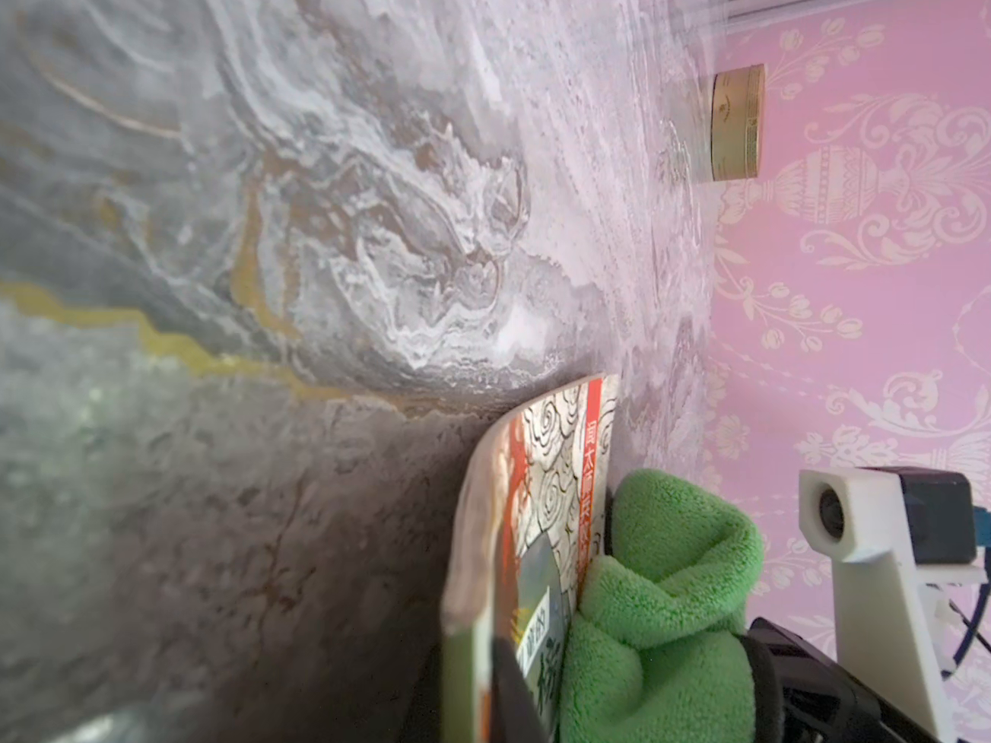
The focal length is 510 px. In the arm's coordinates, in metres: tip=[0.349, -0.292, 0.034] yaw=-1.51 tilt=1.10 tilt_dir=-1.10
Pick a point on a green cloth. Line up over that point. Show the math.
Green cloth: at (658, 712)
Going straight down, the gripper lands at: (390, 632)
Gap right in the image ~ 0.079 m
Gap up in the image ~ -0.056 m
Image right, in the arm's axes = (cos(yaw), sin(yaw)) = (cos(-1.51), sin(-1.51)) = (0.061, -0.998)
Image up, in the arm's axes = (-sin(yaw), cos(yaw)) = (0.998, 0.061)
Move = gap right * image right + gap up * image up = 0.079 * (0.061, -0.998) + (-0.056) * (0.998, 0.061) = (-0.051, -0.082) m
Goal = tip + move = (0.349, -0.292) + (-0.051, -0.082) = (0.298, -0.374) m
Length of the move = sqrt((-0.051)**2 + (-0.082)**2) = 0.097 m
Lined up already (within 0.02 m)? 0.097 >= 0.02, so no
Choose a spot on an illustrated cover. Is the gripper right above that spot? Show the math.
Illustrated cover: at (532, 500)
Going straight down, the gripper lands at: (390, 632)
Gap right in the image ~ 0.049 m
Gap up in the image ~ 0.013 m
Image right, in the arm's axes = (cos(yaw), sin(yaw)) = (cos(-1.51), sin(-1.51)) = (0.061, -0.998)
Image up, in the arm's axes = (-sin(yaw), cos(yaw)) = (0.998, 0.061)
Move = gap right * image right + gap up * image up = 0.049 * (0.061, -0.998) + 0.013 * (0.998, 0.061) = (0.016, -0.048) m
Goal = tip + move = (0.349, -0.292) + (0.016, -0.048) = (0.365, -0.340) m
Length of the move = sqrt(0.016**2 + (-0.048)**2) = 0.051 m
Lined up (within 0.02 m)? 0.051 >= 0.02, so no
